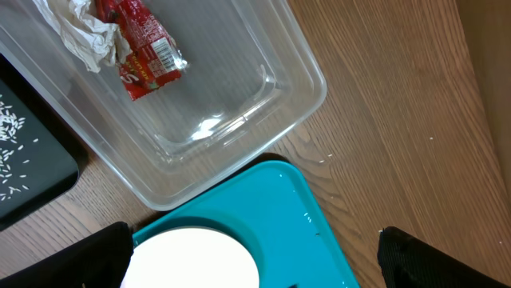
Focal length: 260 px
fingertip-to-red wrapper seen at x=153, y=65 distance (metres) ... 0.23
